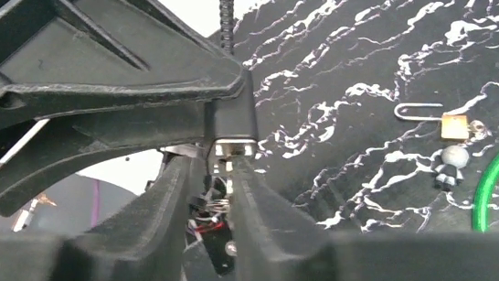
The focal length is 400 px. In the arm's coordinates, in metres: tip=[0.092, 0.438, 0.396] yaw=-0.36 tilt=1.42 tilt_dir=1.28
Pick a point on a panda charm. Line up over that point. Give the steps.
Panda charm: pixel (454, 156)
Going straight down, the gripper lands at: (209, 164)
Offset right in the picture ≈ 0.136 m
Offset up in the picture ≈ 0.121 m
Picture right, in the arm's axes = (cos(yaw), sin(yaw)) = (cos(-0.36), sin(-0.36)) = (0.936, -0.352)
Picture up, in the arm's axes = (-sin(yaw), cos(yaw)) = (0.352, 0.936)
Move = offset right · picture right + offset up · picture up = 0.136 · (0.936, -0.352) + 0.121 · (0.352, 0.936) = (0.170, 0.065) m
New position = tip + move = (0.092, 0.438) + (0.170, 0.065) = (0.262, 0.503) m
Distance to move = √(0.170² + 0.065²) = 0.182 m
Lined up before the move (within 0.02 m)? 0.182 ≥ 0.02, so no
